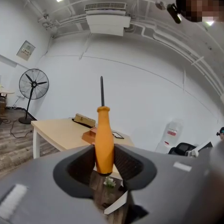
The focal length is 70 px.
Less than 0.1ft from the camera: is that where the screwdriver at pixel (104, 142) is?
No
Which is closer: the point at (143, 117), the point at (89, 133)?
The point at (89, 133)
What's the distance from my viewpoint to the point at (48, 118) in feet?
4.6ft
Tell me how far into the scene the point at (157, 90) sits, measured from the camera. Answer in feet.
4.3ft
I want to know how far the point at (46, 90) is from the camera. Answer in feet.
4.5ft
